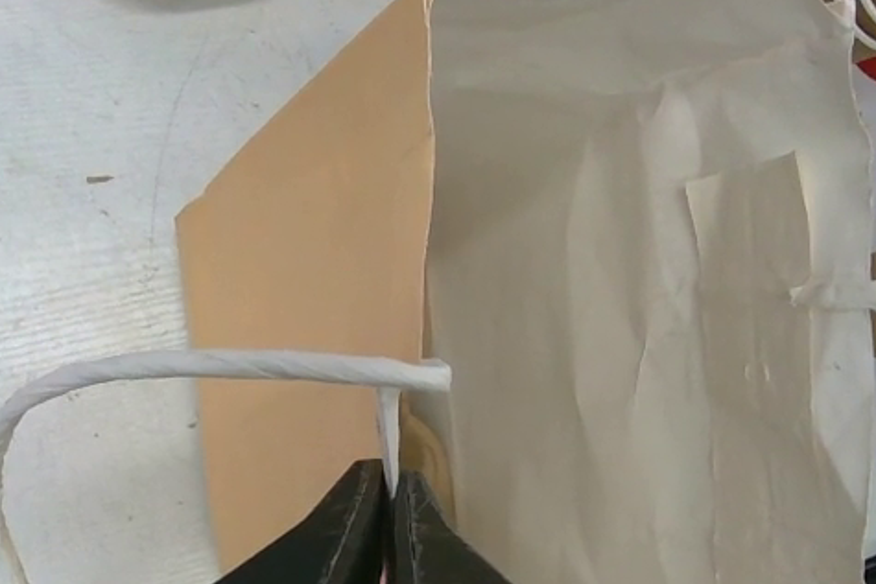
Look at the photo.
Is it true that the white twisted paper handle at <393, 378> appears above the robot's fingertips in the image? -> yes
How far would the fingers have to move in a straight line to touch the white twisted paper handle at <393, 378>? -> 3.1 centimeters
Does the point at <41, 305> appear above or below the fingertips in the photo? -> above
